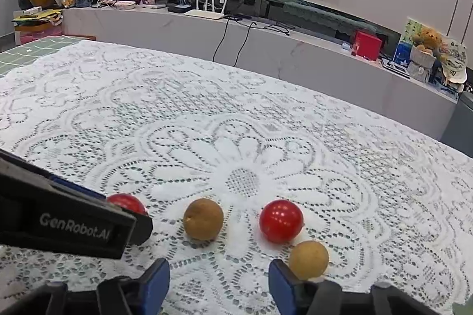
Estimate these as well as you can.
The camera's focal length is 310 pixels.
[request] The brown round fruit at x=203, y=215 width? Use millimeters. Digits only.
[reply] 26
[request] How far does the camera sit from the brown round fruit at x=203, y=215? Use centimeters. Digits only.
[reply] 19.6
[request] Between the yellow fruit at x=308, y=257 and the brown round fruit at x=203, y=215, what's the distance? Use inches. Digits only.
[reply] 2.8
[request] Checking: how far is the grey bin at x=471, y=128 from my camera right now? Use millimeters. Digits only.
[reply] 994
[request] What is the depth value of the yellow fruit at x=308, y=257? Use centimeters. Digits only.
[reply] 18.1
